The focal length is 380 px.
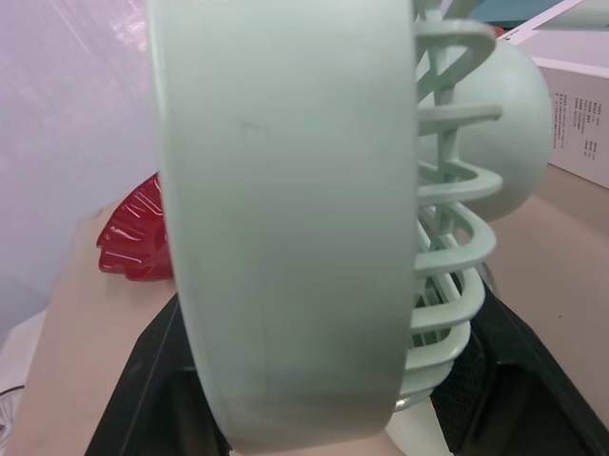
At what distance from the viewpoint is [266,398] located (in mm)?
58

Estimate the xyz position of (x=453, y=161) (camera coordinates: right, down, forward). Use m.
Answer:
(0.027, -0.012, 0.068)

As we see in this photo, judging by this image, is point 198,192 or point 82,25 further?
point 82,25

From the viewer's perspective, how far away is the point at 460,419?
0.215ft

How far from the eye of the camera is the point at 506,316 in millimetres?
66

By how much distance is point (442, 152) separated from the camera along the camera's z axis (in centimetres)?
6.9

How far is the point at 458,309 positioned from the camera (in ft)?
0.198

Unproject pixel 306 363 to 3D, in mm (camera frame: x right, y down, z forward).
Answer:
(0, 21, 57)

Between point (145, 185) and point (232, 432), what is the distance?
535 millimetres

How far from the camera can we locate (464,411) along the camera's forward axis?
64mm

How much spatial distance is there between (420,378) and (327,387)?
1.7cm

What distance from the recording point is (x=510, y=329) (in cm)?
6.3

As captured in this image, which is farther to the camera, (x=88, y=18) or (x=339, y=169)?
(x=88, y=18)

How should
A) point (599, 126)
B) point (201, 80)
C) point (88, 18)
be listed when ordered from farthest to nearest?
point (88, 18) → point (599, 126) → point (201, 80)

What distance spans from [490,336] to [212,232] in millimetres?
48

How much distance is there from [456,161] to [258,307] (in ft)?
0.144

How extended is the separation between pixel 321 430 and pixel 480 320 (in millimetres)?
33

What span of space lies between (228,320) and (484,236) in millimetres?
45

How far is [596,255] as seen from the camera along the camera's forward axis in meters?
0.255

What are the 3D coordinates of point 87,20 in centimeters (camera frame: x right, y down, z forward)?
(-41.0, -39.2, 69.4)

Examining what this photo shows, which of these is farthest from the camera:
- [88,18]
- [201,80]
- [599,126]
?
[88,18]

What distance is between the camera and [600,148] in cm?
27.5

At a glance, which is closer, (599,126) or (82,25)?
(599,126)
